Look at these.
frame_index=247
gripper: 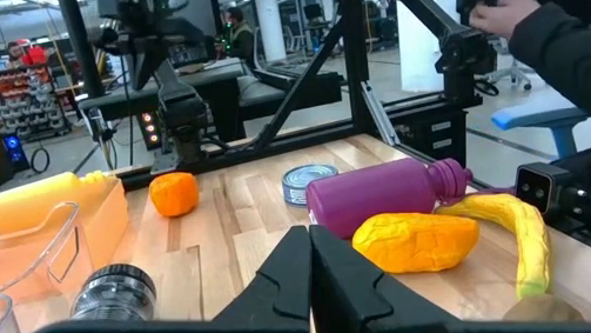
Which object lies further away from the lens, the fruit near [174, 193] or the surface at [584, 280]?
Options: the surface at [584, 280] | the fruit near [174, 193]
the fruit near [174, 193]
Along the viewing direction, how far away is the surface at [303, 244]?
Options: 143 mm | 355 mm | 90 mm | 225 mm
90 mm
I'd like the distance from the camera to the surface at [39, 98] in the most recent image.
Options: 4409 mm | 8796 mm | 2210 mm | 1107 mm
4409 mm
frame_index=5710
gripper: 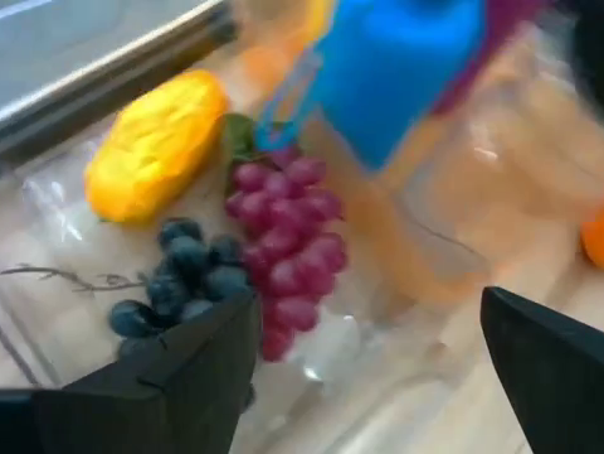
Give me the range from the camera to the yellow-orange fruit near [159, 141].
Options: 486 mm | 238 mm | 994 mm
238 mm
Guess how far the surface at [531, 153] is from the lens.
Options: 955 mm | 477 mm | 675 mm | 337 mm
337 mm
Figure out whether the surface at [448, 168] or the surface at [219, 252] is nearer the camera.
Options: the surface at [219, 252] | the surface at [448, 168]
the surface at [219, 252]
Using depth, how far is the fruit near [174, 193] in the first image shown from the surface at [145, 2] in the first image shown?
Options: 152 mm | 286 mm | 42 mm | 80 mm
286 mm
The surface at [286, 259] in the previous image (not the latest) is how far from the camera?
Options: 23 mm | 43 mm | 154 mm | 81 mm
81 mm
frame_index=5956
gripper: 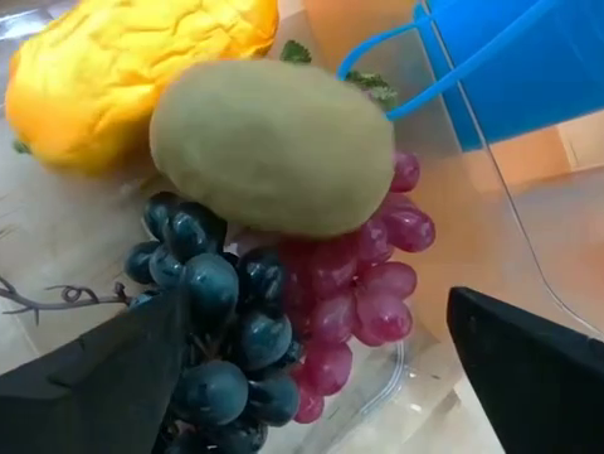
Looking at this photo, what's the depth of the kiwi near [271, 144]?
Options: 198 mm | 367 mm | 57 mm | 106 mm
106 mm
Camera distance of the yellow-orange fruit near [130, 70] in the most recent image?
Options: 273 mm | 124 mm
124 mm
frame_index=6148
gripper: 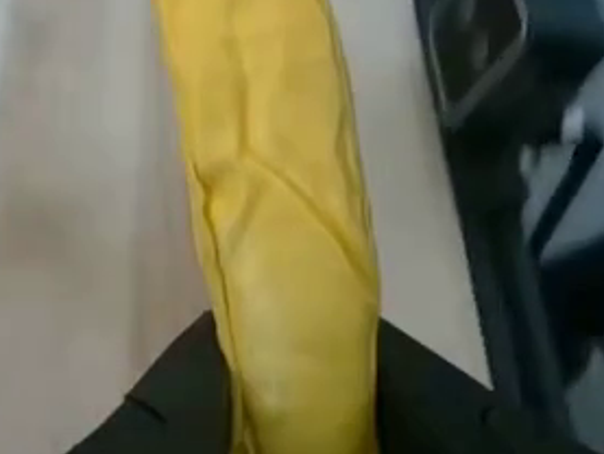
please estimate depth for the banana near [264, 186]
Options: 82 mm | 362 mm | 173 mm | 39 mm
82 mm
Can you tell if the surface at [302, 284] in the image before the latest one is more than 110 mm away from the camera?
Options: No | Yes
Yes
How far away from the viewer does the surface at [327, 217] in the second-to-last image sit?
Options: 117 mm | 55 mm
117 mm
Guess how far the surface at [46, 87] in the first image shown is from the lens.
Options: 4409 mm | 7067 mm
4409 mm
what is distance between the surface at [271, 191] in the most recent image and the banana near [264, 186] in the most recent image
1 mm.
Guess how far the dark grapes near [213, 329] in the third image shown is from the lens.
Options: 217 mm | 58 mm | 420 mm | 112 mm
112 mm
